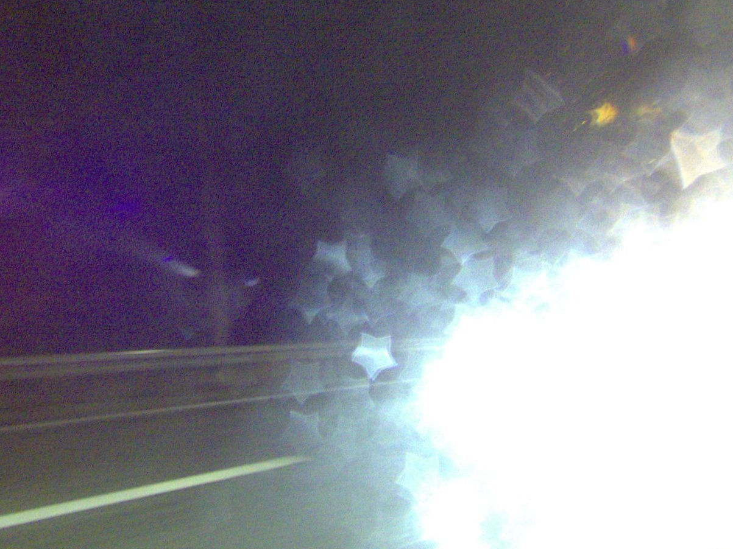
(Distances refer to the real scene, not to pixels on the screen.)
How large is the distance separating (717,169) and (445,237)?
17.1m

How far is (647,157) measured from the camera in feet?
105

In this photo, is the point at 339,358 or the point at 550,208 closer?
the point at 339,358

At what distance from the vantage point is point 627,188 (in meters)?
32.2

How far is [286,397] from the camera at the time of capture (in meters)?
10.1

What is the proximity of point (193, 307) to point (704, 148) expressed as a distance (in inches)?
929

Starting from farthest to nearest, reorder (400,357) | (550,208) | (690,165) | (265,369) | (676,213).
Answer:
(550,208), (690,165), (676,213), (400,357), (265,369)

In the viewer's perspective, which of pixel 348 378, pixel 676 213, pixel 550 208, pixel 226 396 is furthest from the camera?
pixel 550 208

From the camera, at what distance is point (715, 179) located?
108 ft

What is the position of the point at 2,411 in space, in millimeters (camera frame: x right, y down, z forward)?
(-4962, 1803, 7729)

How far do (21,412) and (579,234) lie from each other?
203 feet

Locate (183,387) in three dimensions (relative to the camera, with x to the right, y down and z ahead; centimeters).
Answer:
(-333, 198, 1066)

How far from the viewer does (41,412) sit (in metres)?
7.76

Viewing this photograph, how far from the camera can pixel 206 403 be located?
353 inches

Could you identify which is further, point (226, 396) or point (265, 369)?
point (265, 369)

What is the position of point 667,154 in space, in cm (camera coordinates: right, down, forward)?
(1439, -551, 3122)

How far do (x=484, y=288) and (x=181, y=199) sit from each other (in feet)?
45.6

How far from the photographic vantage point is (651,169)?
3205 centimetres

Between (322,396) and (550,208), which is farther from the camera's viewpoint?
(550,208)

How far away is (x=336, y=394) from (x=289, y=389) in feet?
2.85

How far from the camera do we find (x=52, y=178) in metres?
21.8

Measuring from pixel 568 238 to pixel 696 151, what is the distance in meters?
28.9

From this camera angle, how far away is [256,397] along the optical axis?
9570 millimetres
